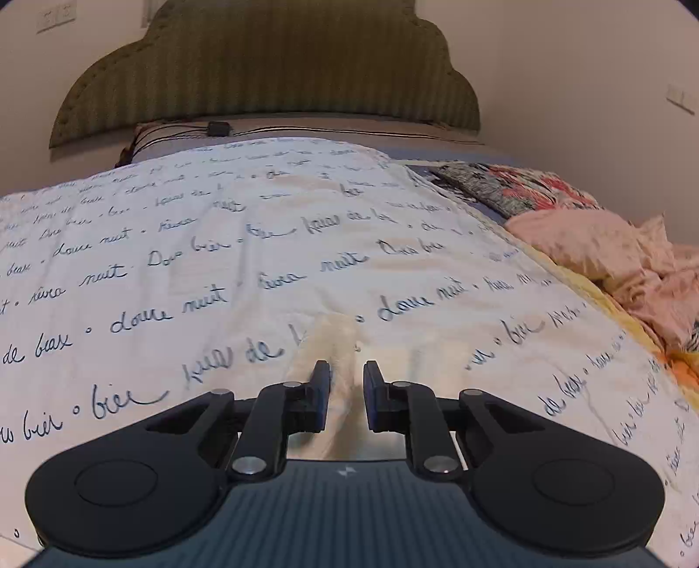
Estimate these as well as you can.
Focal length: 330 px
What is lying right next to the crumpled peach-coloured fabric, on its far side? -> A red, black and white patterned fabric
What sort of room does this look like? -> It looks like a bedroom, with a bed filling most of the view.
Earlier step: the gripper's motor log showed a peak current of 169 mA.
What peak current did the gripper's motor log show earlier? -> The motor log showed a peak current of 169 mA.
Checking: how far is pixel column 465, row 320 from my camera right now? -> 23.6 cm
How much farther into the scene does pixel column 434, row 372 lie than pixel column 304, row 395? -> 7.1 cm
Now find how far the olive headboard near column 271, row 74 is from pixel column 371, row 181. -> 95.3 cm
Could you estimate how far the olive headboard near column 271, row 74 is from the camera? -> 101.4 cm
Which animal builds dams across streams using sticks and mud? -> The beaver
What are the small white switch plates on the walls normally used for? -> They are normally used to turn lights or other electrical things on and off.
